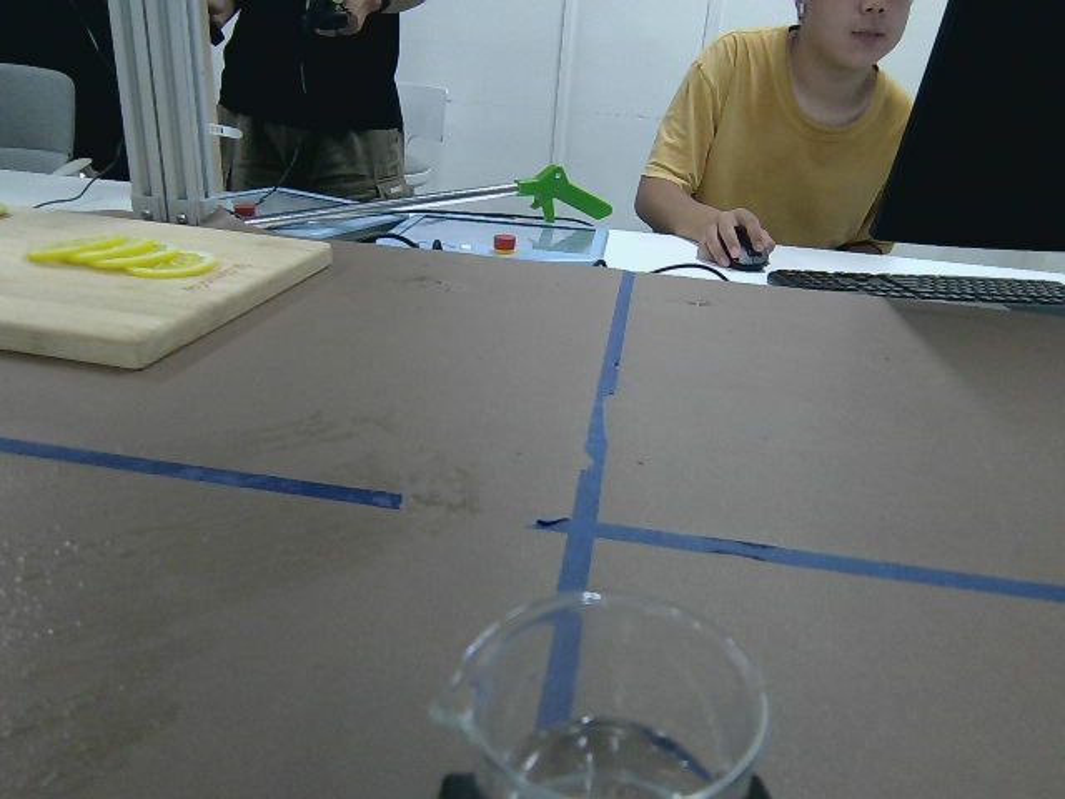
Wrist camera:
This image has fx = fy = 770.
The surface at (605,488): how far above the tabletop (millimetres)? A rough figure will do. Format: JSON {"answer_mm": 0}
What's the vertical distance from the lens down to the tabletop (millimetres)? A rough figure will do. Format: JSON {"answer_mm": 165}
